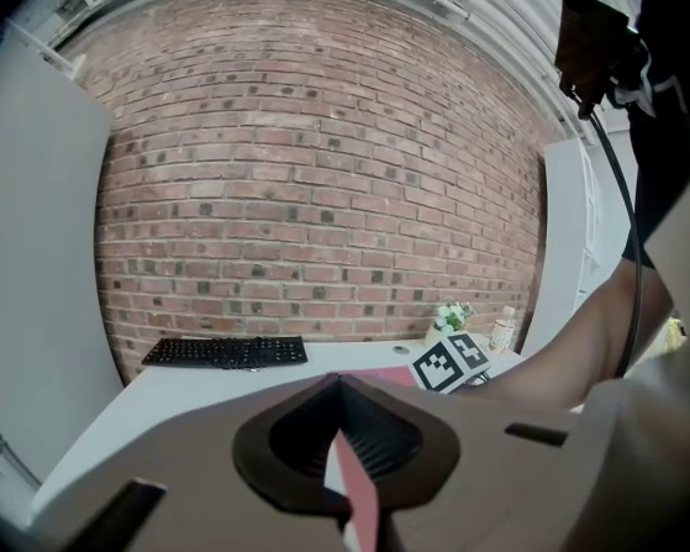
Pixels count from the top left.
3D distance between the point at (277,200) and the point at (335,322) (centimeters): 42.2
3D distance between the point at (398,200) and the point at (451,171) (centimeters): 29.3
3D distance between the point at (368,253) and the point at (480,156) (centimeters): 72.4
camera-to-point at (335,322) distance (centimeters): 60.7
